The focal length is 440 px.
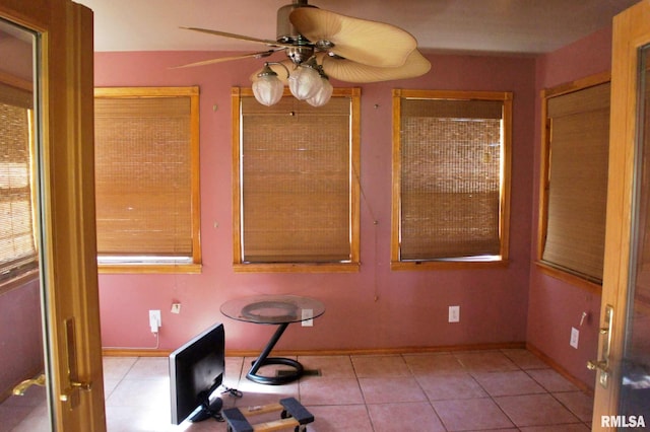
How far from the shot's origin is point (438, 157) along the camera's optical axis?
341 centimetres

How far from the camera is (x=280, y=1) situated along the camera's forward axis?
236 centimetres

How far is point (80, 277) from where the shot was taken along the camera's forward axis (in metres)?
1.15

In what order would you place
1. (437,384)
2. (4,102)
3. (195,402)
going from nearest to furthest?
(4,102) < (195,402) < (437,384)

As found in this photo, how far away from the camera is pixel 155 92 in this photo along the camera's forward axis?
10.7 ft

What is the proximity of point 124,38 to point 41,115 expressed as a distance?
2.26 meters

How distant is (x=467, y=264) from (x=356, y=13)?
207cm

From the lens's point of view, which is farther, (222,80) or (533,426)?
(222,80)

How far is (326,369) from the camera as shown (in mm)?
3232

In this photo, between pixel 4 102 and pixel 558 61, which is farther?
pixel 558 61

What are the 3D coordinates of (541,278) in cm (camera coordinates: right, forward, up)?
(168, 341, -49)

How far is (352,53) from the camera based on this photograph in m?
1.58

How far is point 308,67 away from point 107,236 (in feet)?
8.15

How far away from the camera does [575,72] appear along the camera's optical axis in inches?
119

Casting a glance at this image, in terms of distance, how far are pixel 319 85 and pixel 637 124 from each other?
3.34ft

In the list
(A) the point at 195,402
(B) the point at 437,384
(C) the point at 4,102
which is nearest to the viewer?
(C) the point at 4,102

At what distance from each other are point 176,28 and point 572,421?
341 cm

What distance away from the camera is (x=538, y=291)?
345 centimetres

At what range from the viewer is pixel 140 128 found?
3.28m

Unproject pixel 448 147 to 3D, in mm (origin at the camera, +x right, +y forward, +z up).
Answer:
(957, 3406, 532)

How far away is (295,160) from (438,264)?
4.56ft

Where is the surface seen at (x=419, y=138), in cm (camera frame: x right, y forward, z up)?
(73, 339, 60)
